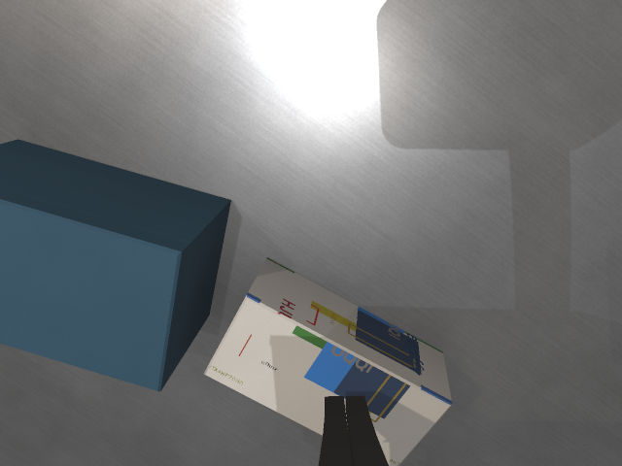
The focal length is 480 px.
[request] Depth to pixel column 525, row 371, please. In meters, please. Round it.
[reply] About 0.20 m
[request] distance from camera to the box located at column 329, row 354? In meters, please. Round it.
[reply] About 0.17 m
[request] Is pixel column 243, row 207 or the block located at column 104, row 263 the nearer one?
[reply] The block located at column 104, row 263
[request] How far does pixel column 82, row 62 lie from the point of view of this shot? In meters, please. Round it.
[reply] About 0.18 m
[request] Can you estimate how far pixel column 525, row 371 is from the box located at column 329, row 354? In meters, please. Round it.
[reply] About 0.09 m
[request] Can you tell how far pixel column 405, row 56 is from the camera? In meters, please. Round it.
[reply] About 0.16 m
